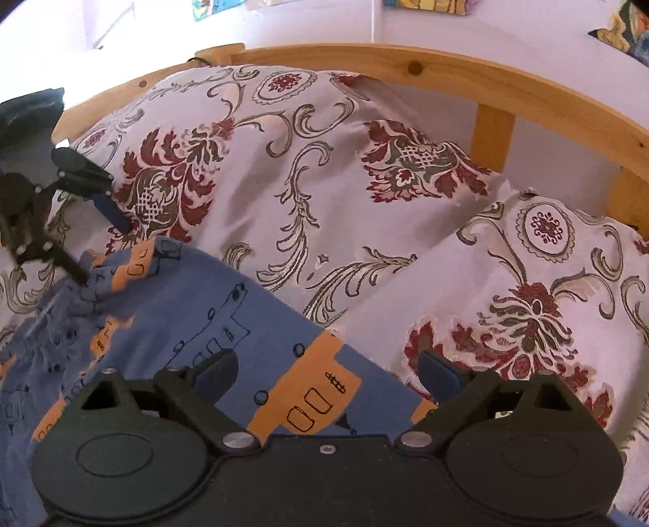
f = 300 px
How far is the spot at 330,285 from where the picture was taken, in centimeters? 24.5 centimeters
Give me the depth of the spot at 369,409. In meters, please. 0.161 meters
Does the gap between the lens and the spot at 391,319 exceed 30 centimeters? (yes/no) no
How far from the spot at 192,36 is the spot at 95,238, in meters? 0.692 meters
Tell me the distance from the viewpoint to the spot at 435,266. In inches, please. 8.4 inches
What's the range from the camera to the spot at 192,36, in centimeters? 56.6 centimeters
